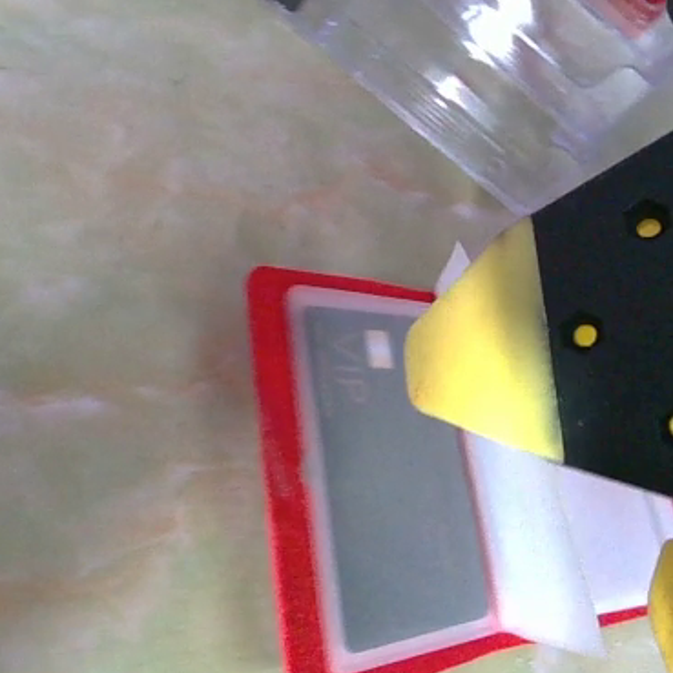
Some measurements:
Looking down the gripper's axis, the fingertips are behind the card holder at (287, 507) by 2.5 inches.
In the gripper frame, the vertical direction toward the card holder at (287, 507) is down.
